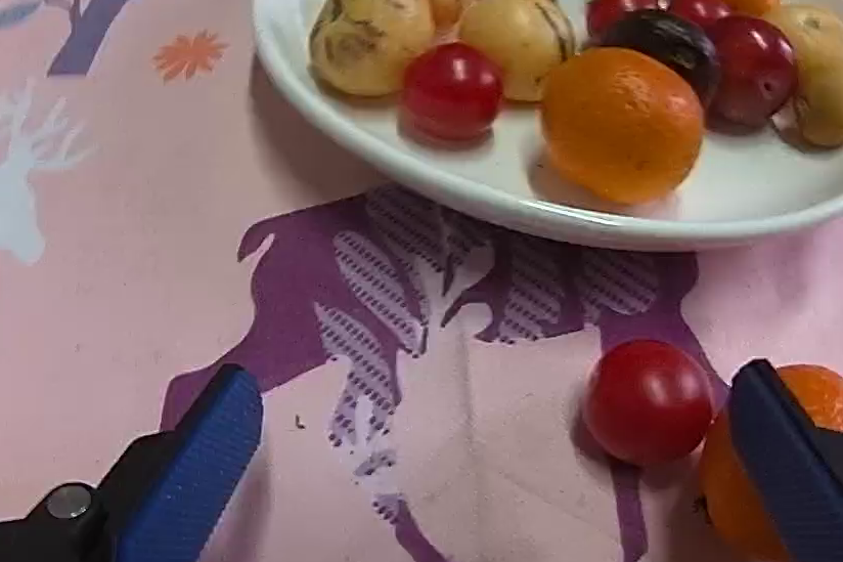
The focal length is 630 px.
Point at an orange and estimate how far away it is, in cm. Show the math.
Position in the image: (618, 118)
Opposite edges: (546, 83), (693, 165)
Span in pixels = √((693 - 546)² + (165 - 83)²) = 168 px
Actual span ≈ 4.6 cm
Depth = focal length · actual span / span in pixels = 630 · 4.6 / 168 = 17.2 cm
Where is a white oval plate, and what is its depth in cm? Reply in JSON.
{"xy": [749, 187], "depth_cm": 19.8}
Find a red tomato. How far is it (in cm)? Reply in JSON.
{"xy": [647, 408], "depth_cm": 12.8}
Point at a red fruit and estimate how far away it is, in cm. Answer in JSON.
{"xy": [755, 53], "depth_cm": 19.5}
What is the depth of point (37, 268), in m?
0.158
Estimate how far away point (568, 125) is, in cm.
16.5
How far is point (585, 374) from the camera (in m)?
0.157
